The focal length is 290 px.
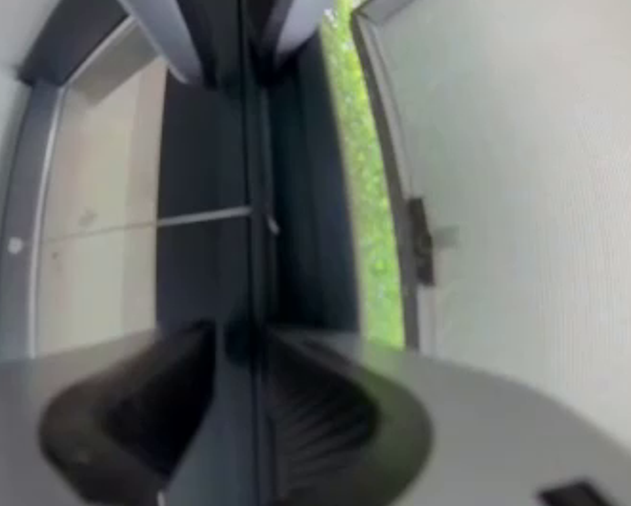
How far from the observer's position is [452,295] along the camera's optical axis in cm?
38.8

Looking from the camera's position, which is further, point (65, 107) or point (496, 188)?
point (65, 107)

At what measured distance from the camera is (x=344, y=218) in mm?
118

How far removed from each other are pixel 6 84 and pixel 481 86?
97.3 centimetres

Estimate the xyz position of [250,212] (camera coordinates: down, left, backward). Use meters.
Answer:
(-0.016, 0.027, -0.118)

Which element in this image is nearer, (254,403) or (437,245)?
(254,403)

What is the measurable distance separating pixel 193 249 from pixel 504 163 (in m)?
0.37

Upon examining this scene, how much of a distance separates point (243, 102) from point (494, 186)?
0.34 m

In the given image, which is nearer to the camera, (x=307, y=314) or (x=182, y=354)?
(x=182, y=354)

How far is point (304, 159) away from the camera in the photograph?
0.395ft

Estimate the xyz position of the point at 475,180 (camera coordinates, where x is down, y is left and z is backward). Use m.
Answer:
(-0.084, -0.210, -0.359)

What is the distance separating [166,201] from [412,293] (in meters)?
0.33

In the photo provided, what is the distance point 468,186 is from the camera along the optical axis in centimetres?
36.5

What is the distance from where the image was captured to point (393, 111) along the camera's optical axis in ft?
1.33

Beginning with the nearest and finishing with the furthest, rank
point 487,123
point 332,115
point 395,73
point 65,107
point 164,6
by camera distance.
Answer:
point 164,6 → point 332,115 → point 487,123 → point 395,73 → point 65,107

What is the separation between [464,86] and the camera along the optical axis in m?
0.35

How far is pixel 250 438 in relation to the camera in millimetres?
122

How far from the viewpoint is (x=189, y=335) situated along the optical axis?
98 mm

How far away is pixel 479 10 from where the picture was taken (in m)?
0.31

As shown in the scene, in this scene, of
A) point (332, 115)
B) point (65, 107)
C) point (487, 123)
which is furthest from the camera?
point (65, 107)

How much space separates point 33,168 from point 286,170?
69.5 cm

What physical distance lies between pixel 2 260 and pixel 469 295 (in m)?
0.82

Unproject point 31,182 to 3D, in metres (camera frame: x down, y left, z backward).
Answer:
(-0.126, 0.623, -0.424)
